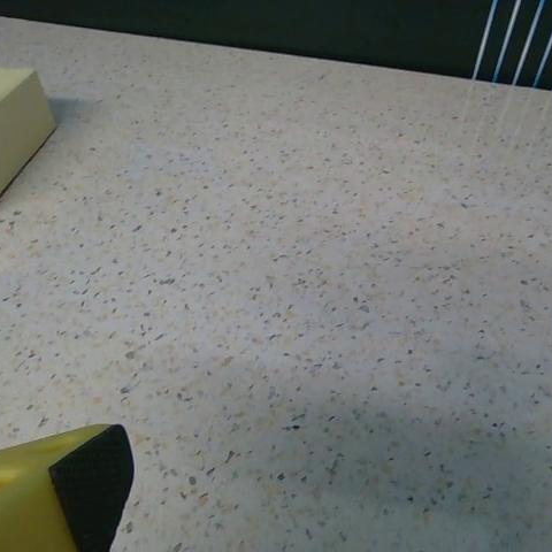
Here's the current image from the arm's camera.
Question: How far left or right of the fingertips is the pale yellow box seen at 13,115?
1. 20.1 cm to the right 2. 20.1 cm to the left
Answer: 2. 20.1 cm to the left

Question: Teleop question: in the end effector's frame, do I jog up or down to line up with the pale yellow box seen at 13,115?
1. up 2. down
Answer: 1. up

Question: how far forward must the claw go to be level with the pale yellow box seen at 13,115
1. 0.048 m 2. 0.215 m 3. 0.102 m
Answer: 2. 0.215 m

